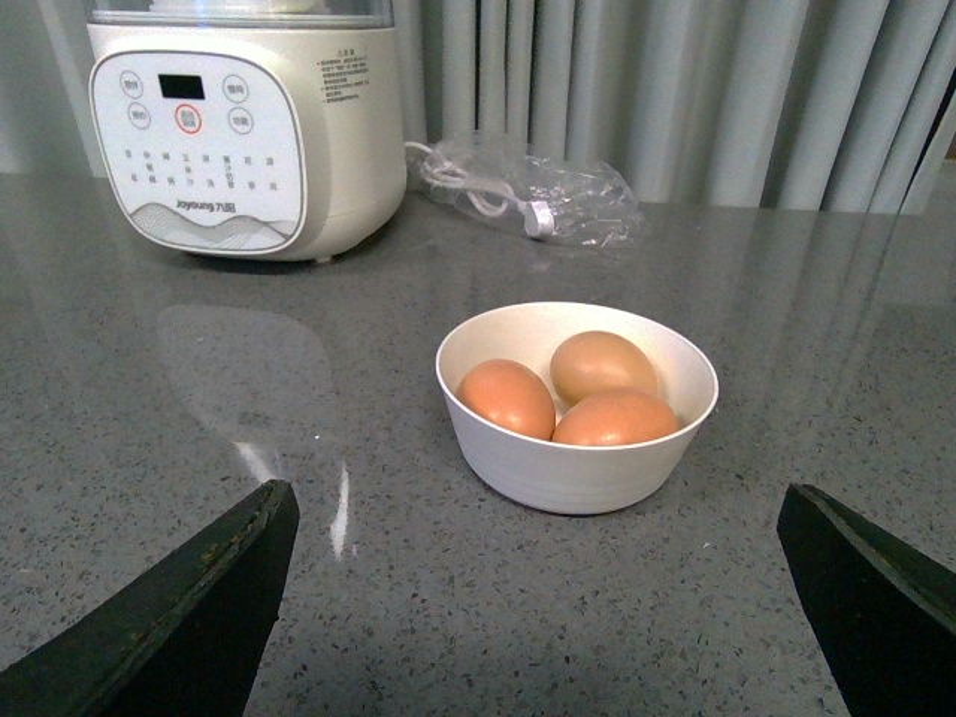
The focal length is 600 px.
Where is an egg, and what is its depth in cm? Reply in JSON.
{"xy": [499, 389], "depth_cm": 24.7}
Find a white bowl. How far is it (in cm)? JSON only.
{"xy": [548, 477], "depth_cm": 22.0}
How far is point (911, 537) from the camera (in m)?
0.234
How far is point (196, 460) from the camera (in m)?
0.266
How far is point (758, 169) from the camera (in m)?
0.633
